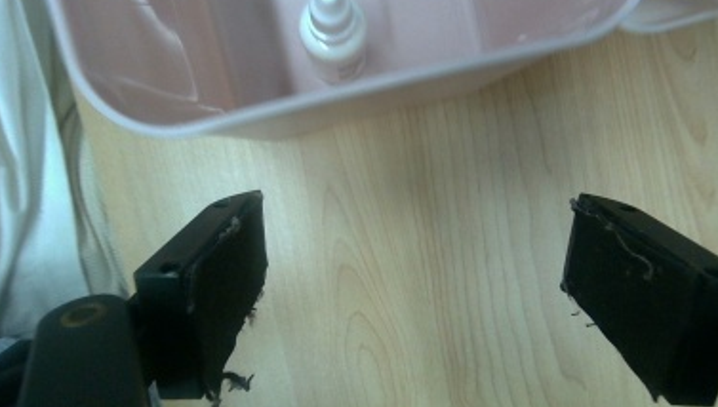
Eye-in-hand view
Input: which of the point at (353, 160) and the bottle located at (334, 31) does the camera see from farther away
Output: point at (353, 160)
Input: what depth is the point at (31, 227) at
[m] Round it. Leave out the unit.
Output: 0.26
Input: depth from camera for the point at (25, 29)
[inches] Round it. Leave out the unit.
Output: 9
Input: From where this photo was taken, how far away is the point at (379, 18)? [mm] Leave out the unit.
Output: 226
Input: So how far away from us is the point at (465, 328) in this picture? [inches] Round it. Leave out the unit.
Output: 10
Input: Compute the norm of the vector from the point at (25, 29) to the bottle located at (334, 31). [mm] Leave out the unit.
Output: 194
